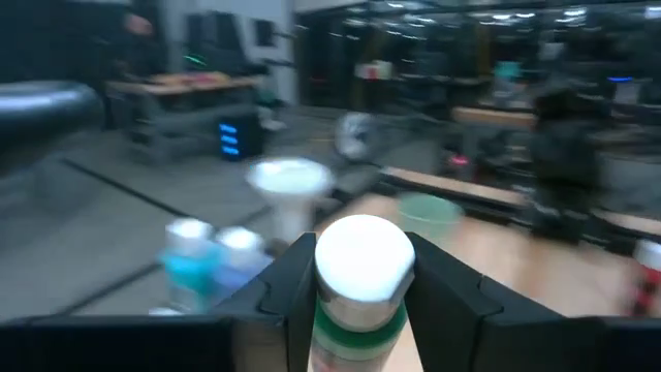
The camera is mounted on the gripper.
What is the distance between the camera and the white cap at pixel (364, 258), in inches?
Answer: 3.5in
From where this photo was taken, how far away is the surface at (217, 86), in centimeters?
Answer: 340.4cm
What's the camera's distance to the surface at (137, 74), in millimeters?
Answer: 3390mm
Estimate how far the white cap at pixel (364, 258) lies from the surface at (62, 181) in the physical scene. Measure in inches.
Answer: 156.3in
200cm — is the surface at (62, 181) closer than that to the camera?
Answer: No
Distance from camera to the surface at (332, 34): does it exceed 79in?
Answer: Yes
